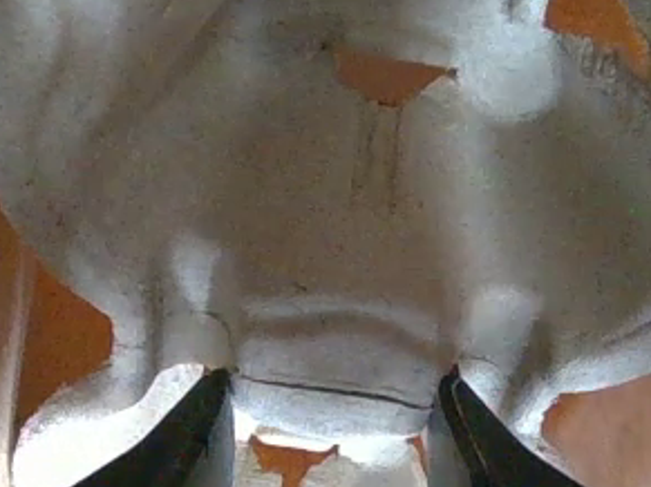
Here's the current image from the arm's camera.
- lens-to-point at x=430, y=155 distance (centimetres): 13
- the point at x=350, y=240 → the point at x=354, y=166 length (centimetres): 1
- the point at x=573, y=369 z distance from camera (centimetres): 13
- depth reading for the point at x=354, y=166 (centimetres): 13
- camera proximity the point at x=74, y=34 vs the point at x=260, y=371: point at x=74, y=34
